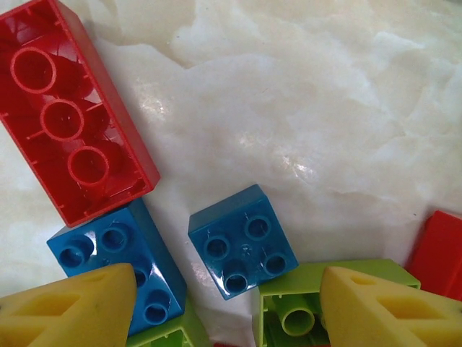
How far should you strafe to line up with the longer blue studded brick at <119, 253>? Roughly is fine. Left: 4 cm.
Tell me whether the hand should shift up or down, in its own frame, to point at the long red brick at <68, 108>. Up.
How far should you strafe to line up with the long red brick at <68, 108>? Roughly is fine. Left: 5 cm.
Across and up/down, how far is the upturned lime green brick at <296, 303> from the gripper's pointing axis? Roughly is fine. Right: 3 cm, down: 2 cm.
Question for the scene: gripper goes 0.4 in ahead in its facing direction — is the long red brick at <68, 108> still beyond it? Yep.
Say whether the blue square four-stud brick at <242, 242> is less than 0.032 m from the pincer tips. Yep.
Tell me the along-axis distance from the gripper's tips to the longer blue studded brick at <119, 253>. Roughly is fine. 1 cm.
